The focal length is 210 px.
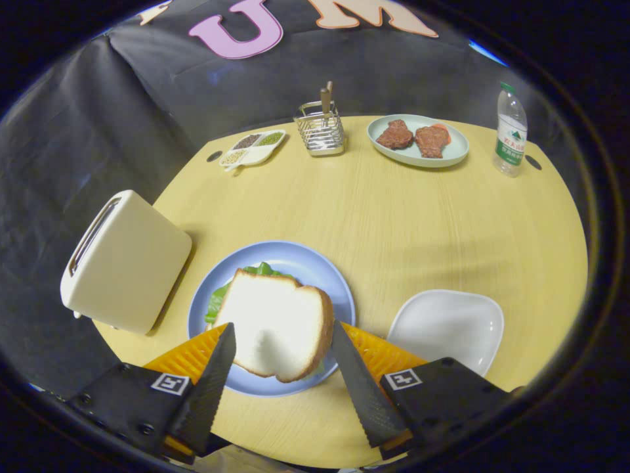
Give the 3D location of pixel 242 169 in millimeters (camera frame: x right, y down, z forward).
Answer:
(-166, -182, 463)

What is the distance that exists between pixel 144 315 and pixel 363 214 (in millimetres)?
387

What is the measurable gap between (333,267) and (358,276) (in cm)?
3.7

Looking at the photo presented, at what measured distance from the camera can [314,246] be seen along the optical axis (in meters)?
0.291

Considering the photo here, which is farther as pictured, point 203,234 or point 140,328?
point 203,234

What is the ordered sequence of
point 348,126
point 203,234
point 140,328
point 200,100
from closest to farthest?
point 140,328 → point 203,234 → point 348,126 → point 200,100

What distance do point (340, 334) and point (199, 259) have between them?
28.4 centimetres

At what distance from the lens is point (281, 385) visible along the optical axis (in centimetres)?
17.2

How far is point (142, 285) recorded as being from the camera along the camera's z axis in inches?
9.46

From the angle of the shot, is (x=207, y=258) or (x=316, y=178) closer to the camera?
(x=207, y=258)

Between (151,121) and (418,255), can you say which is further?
(151,121)

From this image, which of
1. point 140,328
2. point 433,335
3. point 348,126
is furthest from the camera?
point 348,126

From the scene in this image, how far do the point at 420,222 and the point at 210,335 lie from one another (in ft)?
0.923

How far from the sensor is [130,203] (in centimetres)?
21.5

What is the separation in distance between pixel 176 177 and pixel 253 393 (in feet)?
2.286

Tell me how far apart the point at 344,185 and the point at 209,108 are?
2.225ft

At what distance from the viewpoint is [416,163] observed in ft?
1.047

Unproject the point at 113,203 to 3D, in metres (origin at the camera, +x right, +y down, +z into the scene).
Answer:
(-0.282, -0.059, 0.202)

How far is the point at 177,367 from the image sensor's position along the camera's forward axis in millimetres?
69

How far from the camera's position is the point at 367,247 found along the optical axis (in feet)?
0.885

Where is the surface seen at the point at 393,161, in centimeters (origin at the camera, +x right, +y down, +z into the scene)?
(14.9, -15.9, 35.9)

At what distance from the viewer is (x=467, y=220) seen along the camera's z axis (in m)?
0.253

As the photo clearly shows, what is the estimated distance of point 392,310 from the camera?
0.215m
